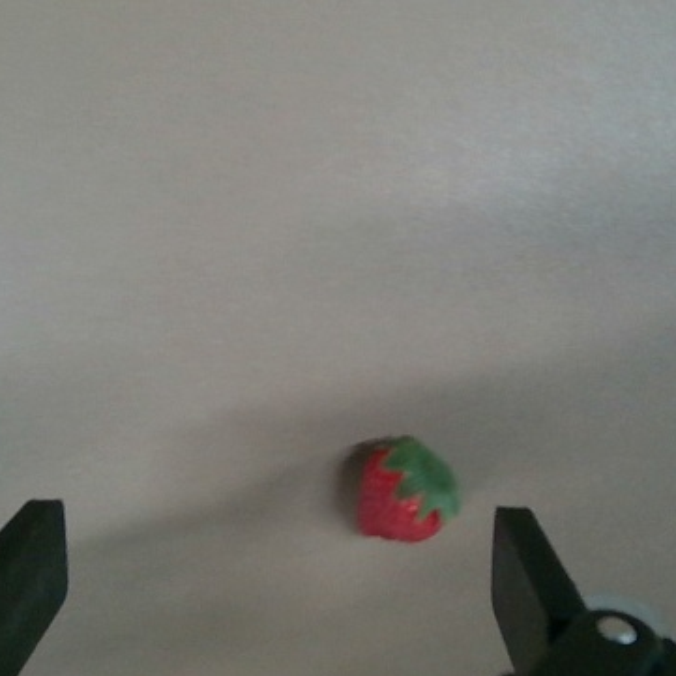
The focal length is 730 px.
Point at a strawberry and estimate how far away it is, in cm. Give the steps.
Pixel: (403, 491)
Edges: (405, 437), (408, 541)
Span in the image = sqrt((408 - 405)^2 + (541 - 437)^2) = 104 px
Actual span ≈ 3.1 cm
Distance = focal length * actual span / span in the image = 730 * 3.1 / 104 = 21.8 cm
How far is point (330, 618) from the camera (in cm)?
24.4
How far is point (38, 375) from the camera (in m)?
0.23
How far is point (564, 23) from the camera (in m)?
0.26
